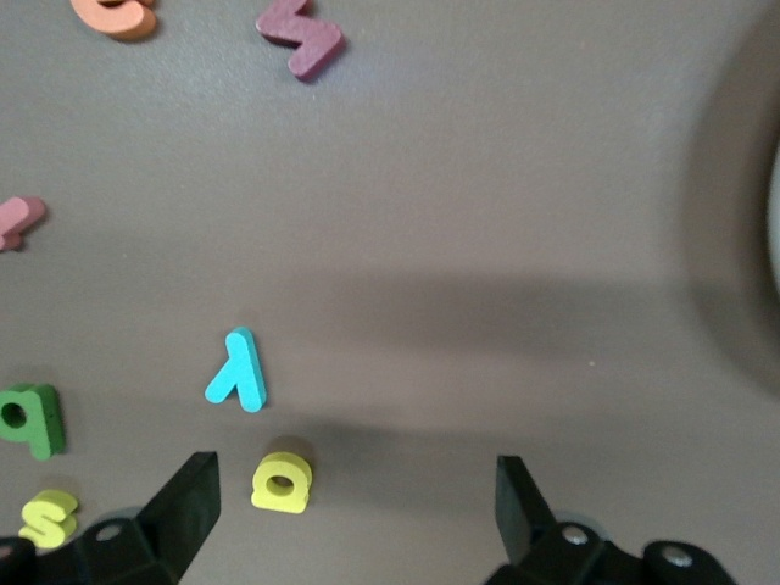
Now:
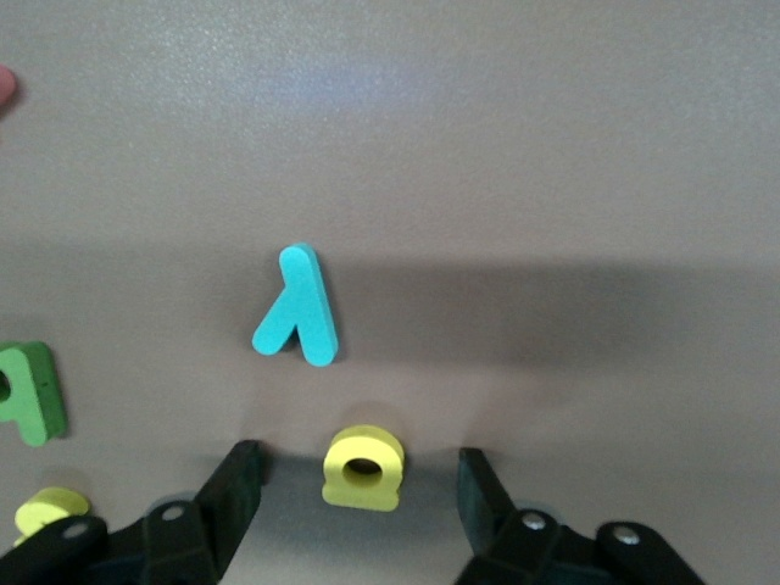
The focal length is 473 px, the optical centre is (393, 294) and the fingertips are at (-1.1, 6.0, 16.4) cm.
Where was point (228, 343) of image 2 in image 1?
[188, 391]
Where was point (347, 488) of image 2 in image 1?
[269, 496]
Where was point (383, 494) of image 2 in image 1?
[294, 501]
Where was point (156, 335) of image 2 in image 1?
[135, 384]
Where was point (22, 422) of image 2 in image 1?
[33, 442]
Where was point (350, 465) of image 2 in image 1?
[272, 480]
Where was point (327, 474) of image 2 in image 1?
[255, 486]
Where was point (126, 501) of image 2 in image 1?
[106, 502]
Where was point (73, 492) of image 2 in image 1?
[67, 494]
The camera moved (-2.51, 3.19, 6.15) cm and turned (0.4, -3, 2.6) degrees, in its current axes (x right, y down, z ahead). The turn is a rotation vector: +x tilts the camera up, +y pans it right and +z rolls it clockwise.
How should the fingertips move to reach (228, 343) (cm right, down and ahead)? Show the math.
Match in image 1: (188, 391)
Lens distortion: small
With the camera's turn undone = (188, 391) rotated by (-0.4, 3, -2.6) degrees = (221, 401)
Parallax in y = 401 − 343 = 58 px
Pixels from centre = 401 − 294 = 107 px
Depth = (focal length × move down − pixels from centre × move ahead) ÷ parallax = (473 × 3.19 − 107 × 6.15) ÷ 58 = (1508.87 − 658.05) ÷ 58 = 850.82 ÷ 58 = 14.7 cm
Right of the camera = (x − centre x) × depth ÷ focal length = (228 − 393) × 14.7 ÷ 473 = -5.1 cm
Down from the camera = (y − centre y) × depth ÷ focal length = (343 − 294) × 14.7 ÷ 473 = 1.5 cm
Offset = (right, down, depth) − fingertips = (-5.1, 1.5, 14.7) − (-1.1, 6.0, 16.4) = (-4.0, -4.5, -1.7) cm
If I closed now, would that point be between the fingertips? no
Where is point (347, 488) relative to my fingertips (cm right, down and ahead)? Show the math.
Match in image 1: (269, 496)
Lens distortion: small
With the camera's turn undone = (269, 496) rotated by (-0.4, 3, -2.6) degrees = (304, 502)
Parallax in x = 304 − 347 = -43 px
Pixels from centre = 304 − 393 = -89 px
Depth = (focal length × move right − pixels from centre × move ahead) ÷ parallax = (473 × (-2.51) − (-89) × 6.15) ÷ (-43) = (-1187.23 − (-547.35)) ÷ (-43) = -639.88 ÷ (-43) = 14.9 cm
Right of the camera = (x − centre x) × depth ÷ focal length = (347 − 393) × 14.9 ÷ 473 = -1.4 cm
Down from the camera = (y − centre y) × depth ÷ focal length = (488 − 294) × 14.9 ÷ 473 = 6.1 cm
Offset = (right, down, depth) − fingertips = (-1.4, 6.1, 14.9) − (-1.1, 6.0, 16.4) = (-0.3, 0.1, -1.5) cm
If I closed now, would that point be between the fingertips? yes
